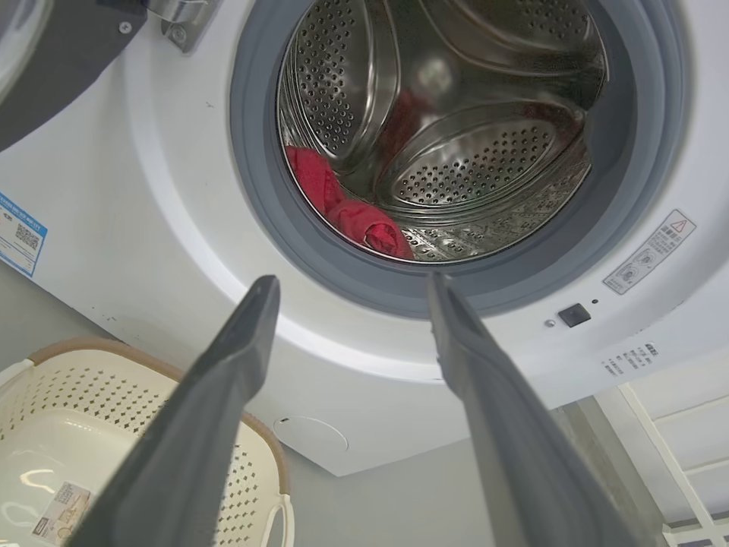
Please tell me the depth of the clothes at (364,220) as seen from the camera.
[A] 72 centimeters [B] 31 centimeters [C] 47 centimeters
-> C
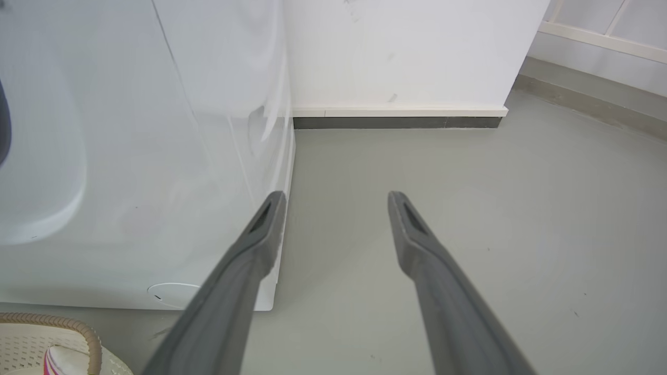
Please tell me the depth of the point at (506,89) as seen from the camera.
[A] 117 centimeters [B] 79 centimeters
-> B
